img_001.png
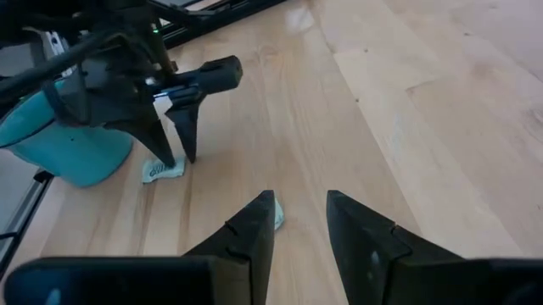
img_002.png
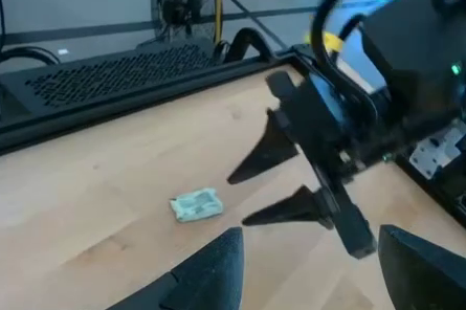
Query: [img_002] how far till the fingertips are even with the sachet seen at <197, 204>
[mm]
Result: 230 mm
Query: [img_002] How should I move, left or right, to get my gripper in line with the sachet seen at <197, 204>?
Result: left
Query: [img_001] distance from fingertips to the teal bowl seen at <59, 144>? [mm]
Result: 291 mm
